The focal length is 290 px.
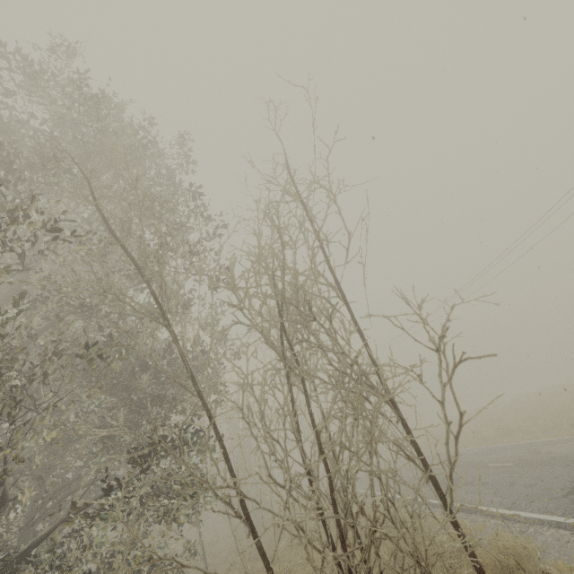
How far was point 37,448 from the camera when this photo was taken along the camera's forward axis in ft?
29.9

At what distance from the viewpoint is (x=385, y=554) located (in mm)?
9250

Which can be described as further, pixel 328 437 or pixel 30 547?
pixel 30 547

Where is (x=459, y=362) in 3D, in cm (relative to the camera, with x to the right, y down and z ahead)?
(258, 113, 429)

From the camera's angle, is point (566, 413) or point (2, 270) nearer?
point (2, 270)

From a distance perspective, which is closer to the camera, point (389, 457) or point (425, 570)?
point (425, 570)

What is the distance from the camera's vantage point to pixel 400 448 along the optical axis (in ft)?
15.7

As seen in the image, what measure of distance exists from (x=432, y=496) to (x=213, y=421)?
13.0 meters

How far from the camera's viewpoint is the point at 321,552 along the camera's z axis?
4.32 metres

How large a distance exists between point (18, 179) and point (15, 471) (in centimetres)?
907

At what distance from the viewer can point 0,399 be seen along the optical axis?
488 centimetres

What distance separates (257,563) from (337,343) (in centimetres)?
1399

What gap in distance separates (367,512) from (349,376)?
41.2ft

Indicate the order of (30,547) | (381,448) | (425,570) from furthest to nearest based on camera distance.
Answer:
(381,448), (30,547), (425,570)

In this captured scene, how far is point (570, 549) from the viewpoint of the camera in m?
6.39

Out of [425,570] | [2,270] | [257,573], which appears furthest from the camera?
[257,573]

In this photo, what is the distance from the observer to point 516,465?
39.4 feet

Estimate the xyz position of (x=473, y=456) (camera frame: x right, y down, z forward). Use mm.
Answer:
(10700, 9674, 16422)

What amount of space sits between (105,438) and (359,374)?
7955 millimetres

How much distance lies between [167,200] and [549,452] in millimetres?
17847

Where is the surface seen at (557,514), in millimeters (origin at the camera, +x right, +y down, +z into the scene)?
(7144, 6006, 7582)

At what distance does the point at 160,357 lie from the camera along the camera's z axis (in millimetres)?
9258
